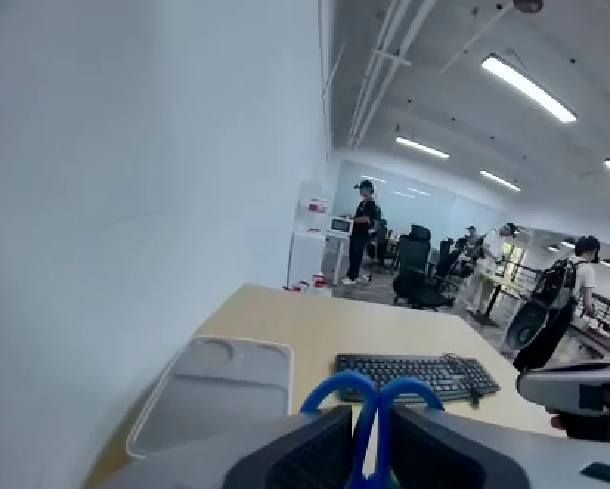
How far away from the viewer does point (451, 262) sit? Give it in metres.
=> 2.386 metres
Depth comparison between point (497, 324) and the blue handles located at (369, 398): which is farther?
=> point (497, 324)
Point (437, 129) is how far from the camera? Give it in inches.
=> 170.8 inches
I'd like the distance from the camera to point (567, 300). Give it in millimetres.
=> 875 millimetres
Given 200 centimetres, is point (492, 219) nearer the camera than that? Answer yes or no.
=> no
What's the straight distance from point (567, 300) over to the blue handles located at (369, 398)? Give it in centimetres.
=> 201.2 centimetres
